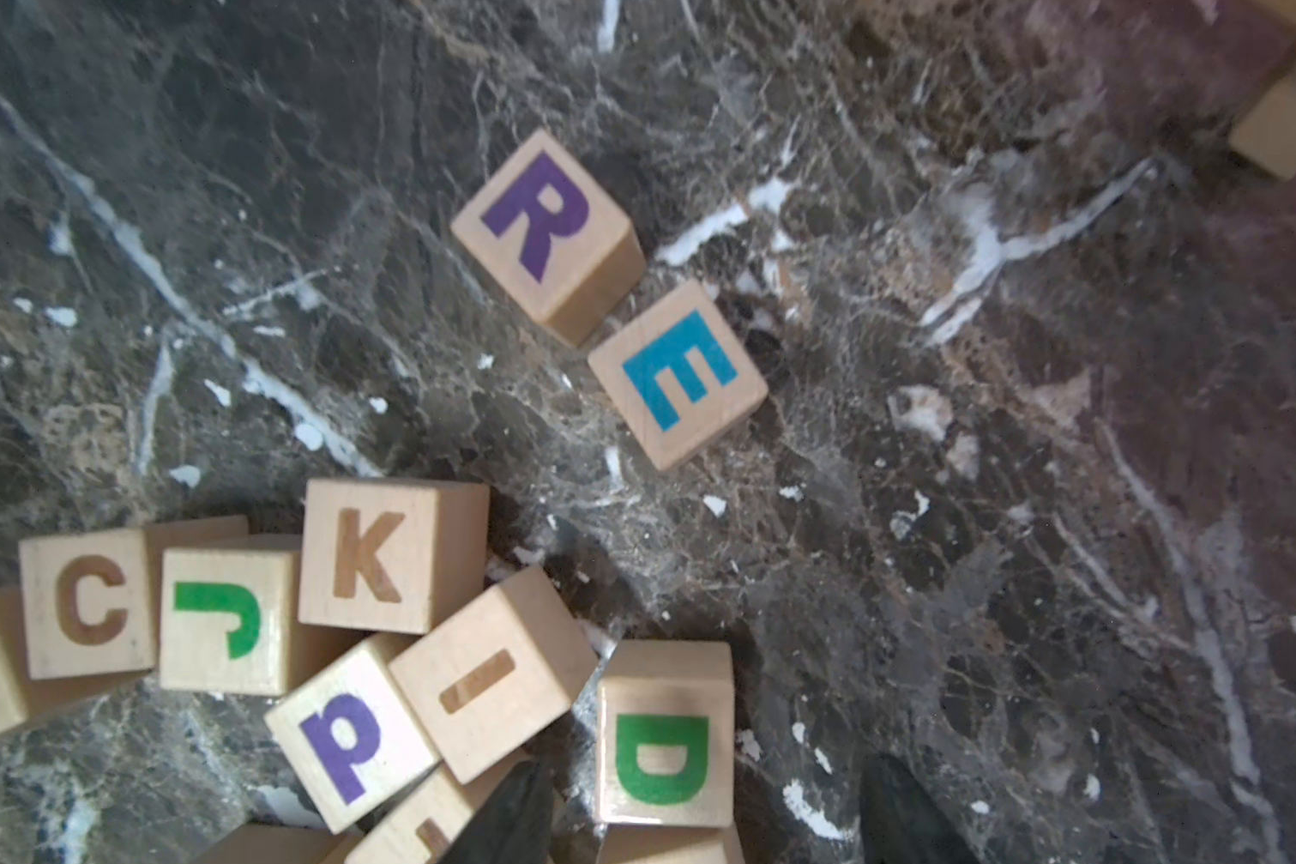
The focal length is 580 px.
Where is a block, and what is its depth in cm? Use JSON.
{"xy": [541, 224], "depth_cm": 12.5}
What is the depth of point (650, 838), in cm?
12.8
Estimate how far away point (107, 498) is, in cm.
15.9
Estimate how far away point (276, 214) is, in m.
0.16
